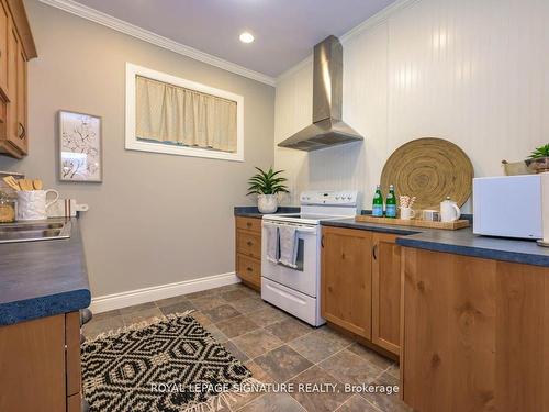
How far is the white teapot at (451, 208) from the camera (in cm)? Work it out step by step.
Opposite edges: (449, 196), (449, 222)
Physical span ≈ 16.6 cm
Span in pixels = 222 - 196 = 26 px
Focal length ≈ 260 px
Distance = focal length * physical span / span in pixels = 260 * 16.6 / 26 = 166.0 cm
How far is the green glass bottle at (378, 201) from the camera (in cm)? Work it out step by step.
Opposite edges: (378, 185), (377, 217)
Physical span ≈ 26.1 cm
Span in pixels = sqrt((378 - 377)^2 + (217 - 185)^2) = 32 px
Distance = focal length * physical span / span in pixels = 260 * 26.1 / 32 = 212.1 cm
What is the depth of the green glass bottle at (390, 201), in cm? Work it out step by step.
Opposite edges: (391, 184), (390, 217)
Physical span ≈ 26.4 cm
Span in pixels = sqrt((391 - 390)^2 + (217 - 184)^2) = 33 px
Distance = focal length * physical span / span in pixels = 260 * 26.4 / 33 = 208.0 cm
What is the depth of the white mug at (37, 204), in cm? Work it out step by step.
Opposite edges: (16, 198), (58, 198)
Physical span ≈ 30.1 cm
Span in pixels = 58 - 16 = 42 px
Distance = focal length * physical span / span in pixels = 260 * 30.1 / 42 = 186.3 cm
